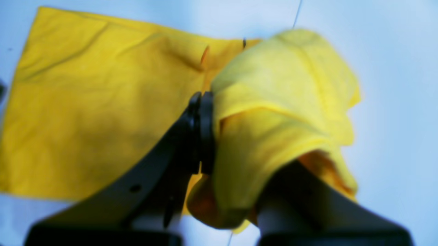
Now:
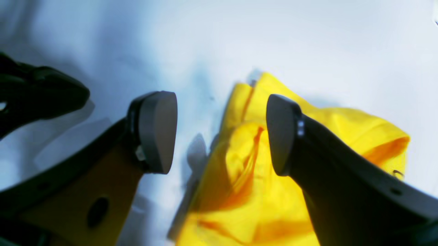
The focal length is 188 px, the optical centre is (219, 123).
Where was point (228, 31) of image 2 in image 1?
out of view
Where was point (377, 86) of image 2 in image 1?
out of view
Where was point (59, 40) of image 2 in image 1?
out of view
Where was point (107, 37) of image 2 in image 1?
out of view
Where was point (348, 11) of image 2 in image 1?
out of view
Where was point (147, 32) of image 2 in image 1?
out of view
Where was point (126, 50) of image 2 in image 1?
out of view
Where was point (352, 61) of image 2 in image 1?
out of view
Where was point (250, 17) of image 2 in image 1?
out of view
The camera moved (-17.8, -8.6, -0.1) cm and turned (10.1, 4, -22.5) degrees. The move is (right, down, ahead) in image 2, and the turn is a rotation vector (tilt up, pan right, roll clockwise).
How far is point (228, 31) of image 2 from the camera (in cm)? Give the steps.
In image 1: out of view, so can't triangulate
Depth ~ 22.2 cm
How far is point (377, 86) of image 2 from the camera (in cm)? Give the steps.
In image 1: out of view, so can't triangulate
Depth ~ 24.9 cm
